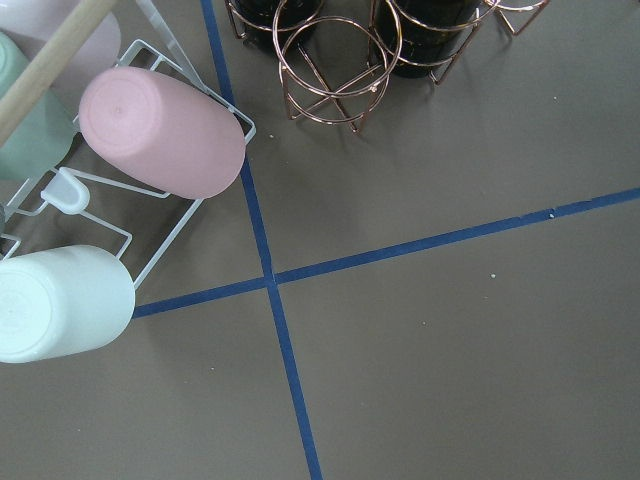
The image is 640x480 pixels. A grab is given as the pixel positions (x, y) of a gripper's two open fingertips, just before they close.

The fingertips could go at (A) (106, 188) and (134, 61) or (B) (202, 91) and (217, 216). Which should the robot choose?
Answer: A

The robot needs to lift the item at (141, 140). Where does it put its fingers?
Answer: [[161, 193], [166, 64]]

